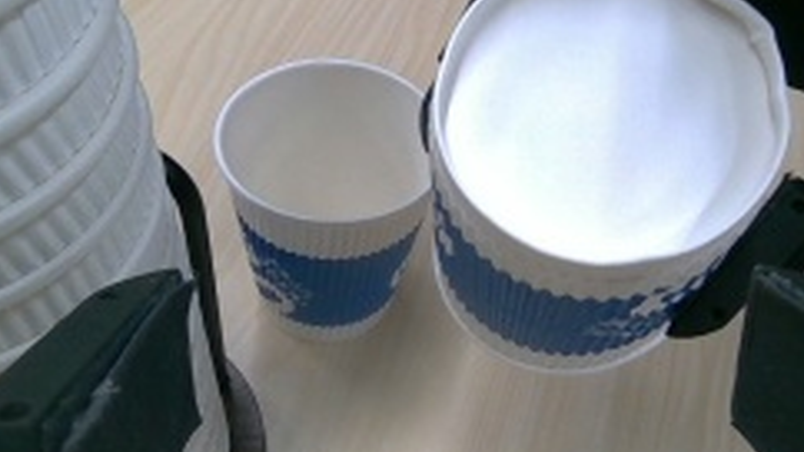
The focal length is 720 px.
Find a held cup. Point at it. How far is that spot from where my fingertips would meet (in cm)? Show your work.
Where the fingertips would meet: pixel (457, 310), depth ≈ 11.4 cm
Held cup: pixel (603, 144), depth ≈ 12.4 cm
Forward = object depth − fingertip depth = 12.4 − 11.4 = 1.0 cm
Right of the fingertips ≈ 2.6 cm
Down from the fingertips ≈ -2.8 cm
Straight-line distance = √(forward² + right² + down²) = √(1.0² + 2.6² + (-2.8)²) = 3.9 cm
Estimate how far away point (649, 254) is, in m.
0.12
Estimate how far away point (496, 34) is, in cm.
12.7
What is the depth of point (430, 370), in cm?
29.8
